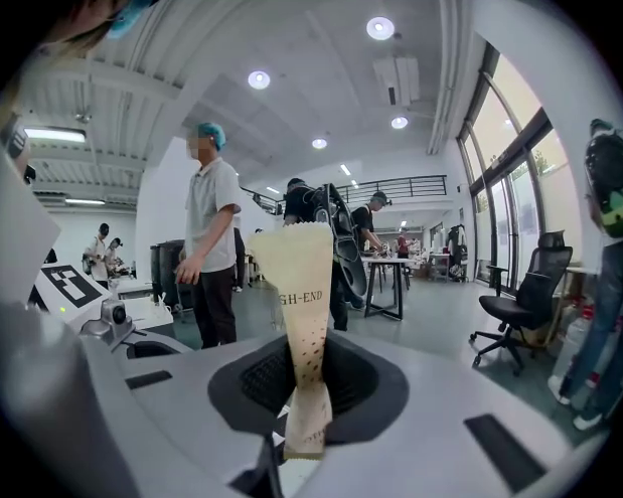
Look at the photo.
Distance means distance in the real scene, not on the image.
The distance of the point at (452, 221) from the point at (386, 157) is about 11.3 feet.
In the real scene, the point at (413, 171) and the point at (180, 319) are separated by 24.3 feet, point to point.
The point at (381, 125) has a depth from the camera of 13.7 feet.
